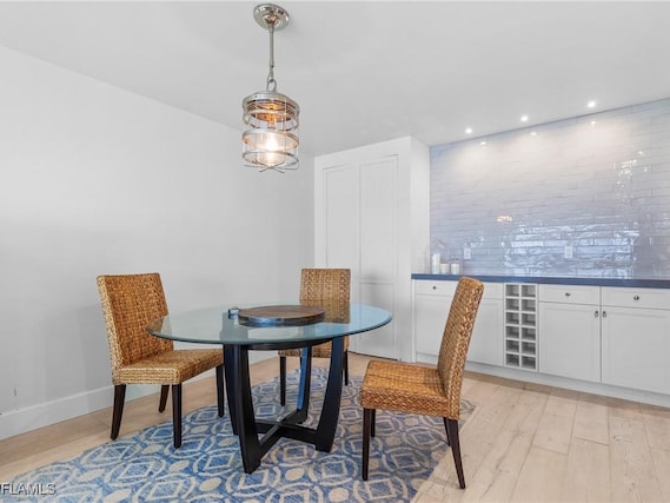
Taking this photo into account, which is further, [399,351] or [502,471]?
[399,351]

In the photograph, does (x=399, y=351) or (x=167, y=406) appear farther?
(x=399, y=351)

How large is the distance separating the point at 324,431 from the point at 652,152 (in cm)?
335

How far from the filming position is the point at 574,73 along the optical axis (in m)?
2.43

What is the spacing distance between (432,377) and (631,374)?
1.78 metres

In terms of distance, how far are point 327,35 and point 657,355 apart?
311cm

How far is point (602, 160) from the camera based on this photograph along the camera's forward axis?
308cm

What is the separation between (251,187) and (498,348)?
285cm

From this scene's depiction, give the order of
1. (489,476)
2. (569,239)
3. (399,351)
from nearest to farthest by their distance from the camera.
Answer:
(489,476) → (569,239) → (399,351)

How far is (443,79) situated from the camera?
2579mm

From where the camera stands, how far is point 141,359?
2.39 m

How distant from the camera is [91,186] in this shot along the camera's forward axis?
8.84 ft

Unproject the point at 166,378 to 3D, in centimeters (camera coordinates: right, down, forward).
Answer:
(-94, 71, 208)

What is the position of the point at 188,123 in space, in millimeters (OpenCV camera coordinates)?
(-1286, -1135, 3280)

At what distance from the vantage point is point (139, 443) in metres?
2.18

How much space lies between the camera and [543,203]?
337 centimetres

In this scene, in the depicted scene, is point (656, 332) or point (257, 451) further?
point (656, 332)

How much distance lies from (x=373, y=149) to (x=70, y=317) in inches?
123

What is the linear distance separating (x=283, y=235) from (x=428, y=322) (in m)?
1.84

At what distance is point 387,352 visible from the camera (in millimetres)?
3933

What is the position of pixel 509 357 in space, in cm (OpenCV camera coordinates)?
(154, 94, 315)

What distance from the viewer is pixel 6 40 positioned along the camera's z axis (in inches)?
89.1

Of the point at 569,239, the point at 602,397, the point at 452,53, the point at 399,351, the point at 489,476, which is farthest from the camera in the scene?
the point at 399,351
